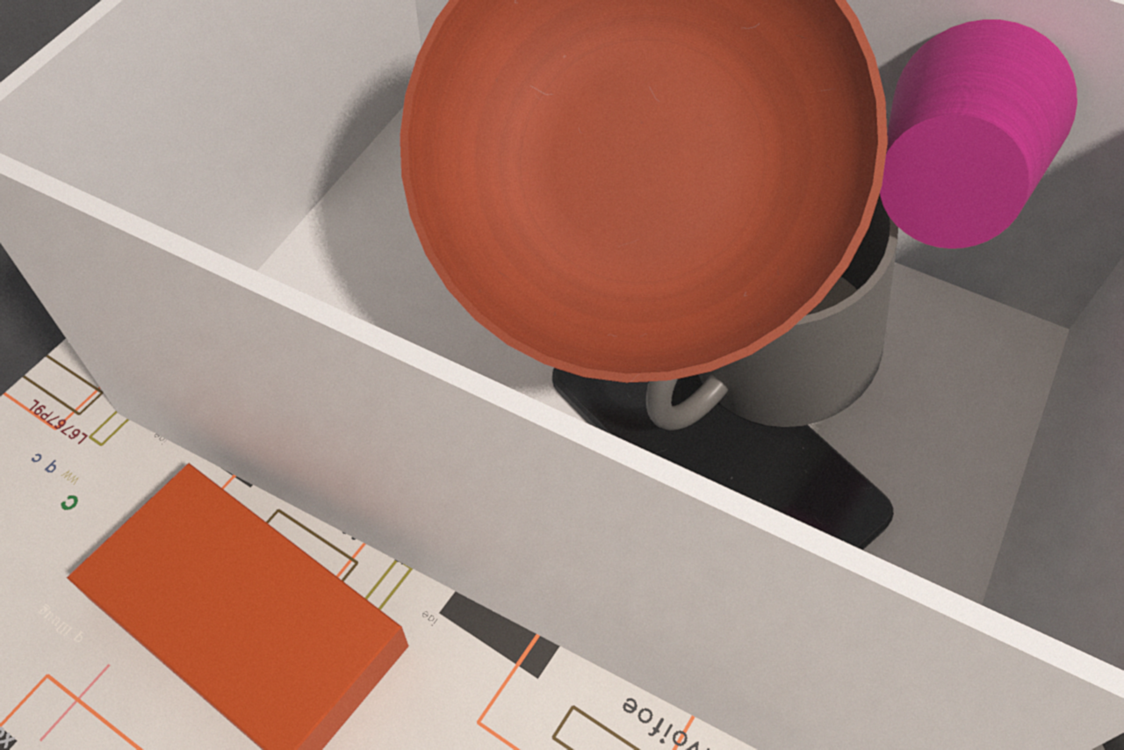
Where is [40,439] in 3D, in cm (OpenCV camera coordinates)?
(-23.5, 2.9, 46.0)

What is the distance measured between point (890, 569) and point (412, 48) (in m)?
0.415

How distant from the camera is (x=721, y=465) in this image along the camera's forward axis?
0.444 metres

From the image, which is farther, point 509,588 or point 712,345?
point 509,588

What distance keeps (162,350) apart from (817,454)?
27.2cm

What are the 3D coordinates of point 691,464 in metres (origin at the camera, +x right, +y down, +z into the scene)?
(0.056, 0.039, 0.444)

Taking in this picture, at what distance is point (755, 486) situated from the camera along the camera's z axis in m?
0.438

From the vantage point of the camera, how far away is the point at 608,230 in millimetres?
390

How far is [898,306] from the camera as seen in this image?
50.2 cm

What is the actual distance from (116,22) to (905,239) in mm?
361

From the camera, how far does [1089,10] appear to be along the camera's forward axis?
376 millimetres

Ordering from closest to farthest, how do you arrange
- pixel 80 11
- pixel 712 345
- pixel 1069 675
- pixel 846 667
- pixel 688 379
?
pixel 1069 675 < pixel 846 667 < pixel 712 345 < pixel 688 379 < pixel 80 11

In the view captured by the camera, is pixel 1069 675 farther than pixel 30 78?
No

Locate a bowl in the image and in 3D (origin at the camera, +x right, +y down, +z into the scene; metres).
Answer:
(642, 172), at (0.031, -0.077, 0.388)

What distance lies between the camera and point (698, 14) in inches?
15.00

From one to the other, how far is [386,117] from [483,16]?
20.1cm

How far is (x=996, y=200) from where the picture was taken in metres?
0.348

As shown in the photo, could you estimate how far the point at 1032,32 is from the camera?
38.8 centimetres
